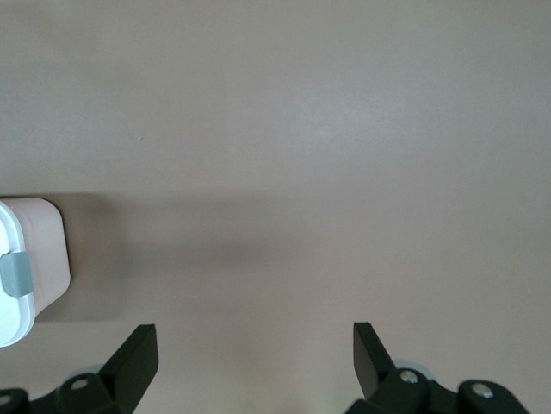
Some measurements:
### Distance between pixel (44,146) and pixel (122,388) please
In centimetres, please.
63.7 cm.

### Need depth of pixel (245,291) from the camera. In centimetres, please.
63.6 cm.

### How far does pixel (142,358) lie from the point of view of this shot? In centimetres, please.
13.4 cm.

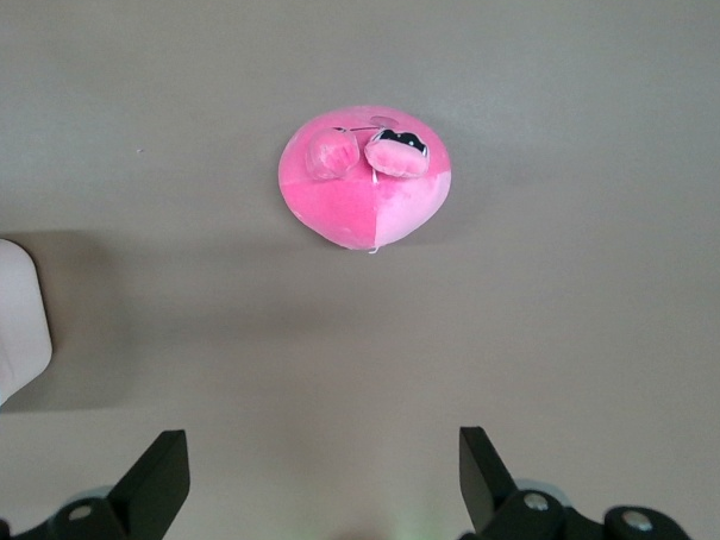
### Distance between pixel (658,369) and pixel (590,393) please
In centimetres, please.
9.4 cm.

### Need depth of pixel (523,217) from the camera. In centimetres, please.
58.1 cm.

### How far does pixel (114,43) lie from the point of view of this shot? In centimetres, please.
54.7 cm.

